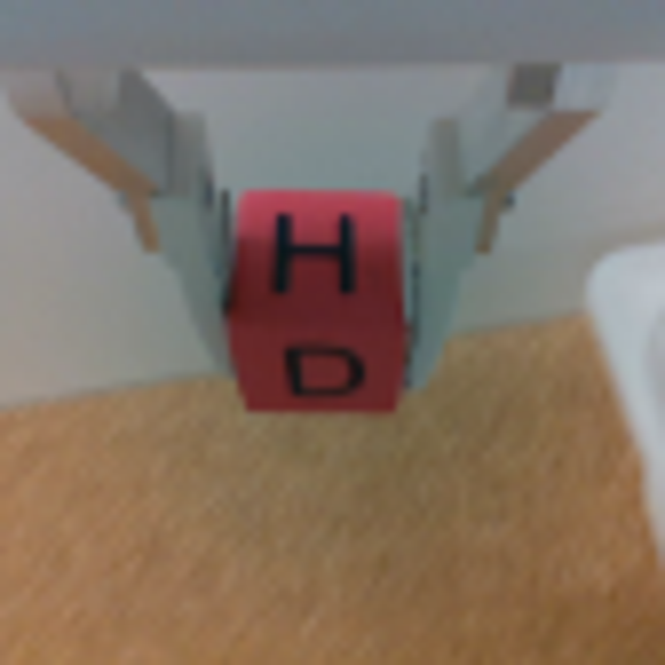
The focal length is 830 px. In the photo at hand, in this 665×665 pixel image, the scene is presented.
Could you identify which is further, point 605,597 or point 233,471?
point 233,471

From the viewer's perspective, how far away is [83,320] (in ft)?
1.53

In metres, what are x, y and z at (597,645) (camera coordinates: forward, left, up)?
(0.359, -0.109, -0.133)

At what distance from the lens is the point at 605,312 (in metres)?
0.36

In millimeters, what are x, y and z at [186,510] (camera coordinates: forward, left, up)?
(438, 81, -93)

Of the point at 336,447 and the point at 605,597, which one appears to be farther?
the point at 336,447

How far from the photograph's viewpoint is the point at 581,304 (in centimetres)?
48.2

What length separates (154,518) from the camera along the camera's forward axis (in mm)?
439

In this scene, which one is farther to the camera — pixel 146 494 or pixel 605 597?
pixel 146 494

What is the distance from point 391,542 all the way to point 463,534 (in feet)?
0.11

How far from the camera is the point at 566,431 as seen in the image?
1.426 ft

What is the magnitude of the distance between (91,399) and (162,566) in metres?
0.13

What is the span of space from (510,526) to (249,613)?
13.1 cm

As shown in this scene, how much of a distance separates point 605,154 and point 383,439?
7.29 inches

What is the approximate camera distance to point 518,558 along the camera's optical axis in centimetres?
39.1

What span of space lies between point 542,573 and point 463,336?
0.15m

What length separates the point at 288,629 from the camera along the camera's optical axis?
0.39 metres

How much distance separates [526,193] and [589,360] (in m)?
0.10

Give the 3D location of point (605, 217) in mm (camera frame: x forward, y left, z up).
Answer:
(448, -142, 62)

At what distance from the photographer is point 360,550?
0.41 meters

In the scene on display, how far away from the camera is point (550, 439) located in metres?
0.43
